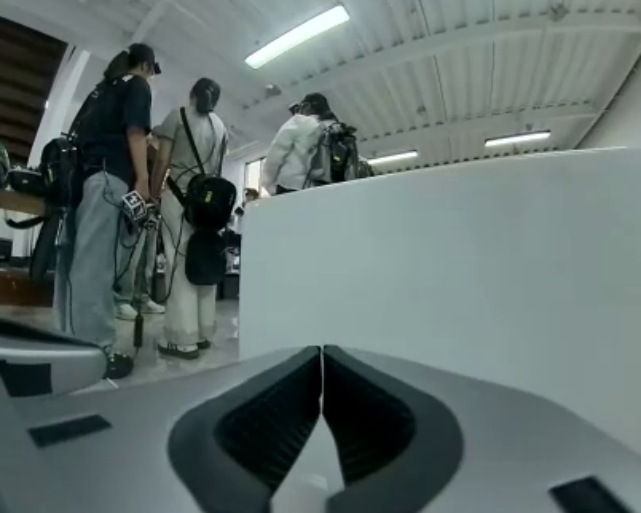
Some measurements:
**Question:** Roughly how far is the point at x=180, y=117 from the point at x=372, y=258 in the actual scene?
**Answer:** 1407 millimetres.

**Question:** Where in the image do you see a white counter, and how far from the camera (in mm)?
**Answer:** x=509, y=274, 189 millimetres

